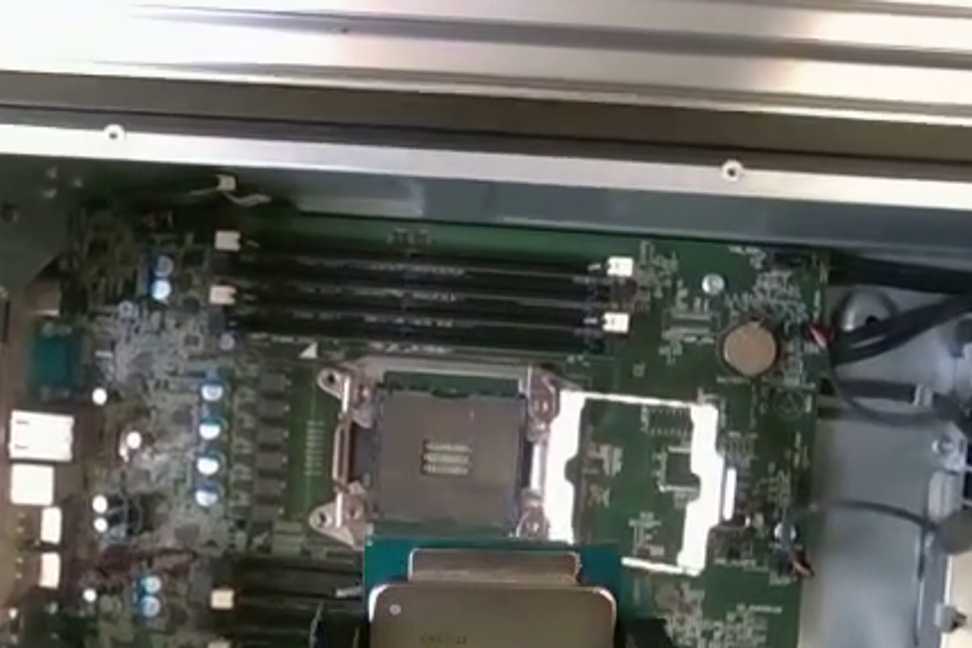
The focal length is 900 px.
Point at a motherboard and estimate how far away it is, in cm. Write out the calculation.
Pixel: (311, 388)
Edges: (85, 446), (806, 494)
Span in the image = √((806 − 85)² + (494 − 446)²) = 723 px
Actual span ≈ 28.3 cm
Distance = focal length × actual span / span in the image = 900 × 28.3 / 723 = 35.2 cm
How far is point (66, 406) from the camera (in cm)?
33.8
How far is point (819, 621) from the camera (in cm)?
36.8
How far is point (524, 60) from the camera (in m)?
0.37
